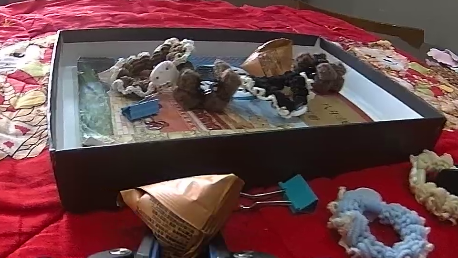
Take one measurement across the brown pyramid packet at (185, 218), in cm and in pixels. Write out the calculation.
True size ≈ 3.7 cm
Edge pixels: (153, 233), (239, 194)
Apparent size = √((239 - 153)² + (233 - 194)²) = 94 px
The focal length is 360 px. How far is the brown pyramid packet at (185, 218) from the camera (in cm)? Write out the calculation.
Distance = focal length × true size / apparent size = 360 × 3.7 / 94 = 14.2 cm
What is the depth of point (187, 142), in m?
0.18
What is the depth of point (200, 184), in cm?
13.7
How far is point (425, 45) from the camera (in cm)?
86.8
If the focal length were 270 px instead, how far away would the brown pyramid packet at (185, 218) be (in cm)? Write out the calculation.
Distance = focal length × true size / apparent size = 270 × 3.7 / 94 = 10.6 cm
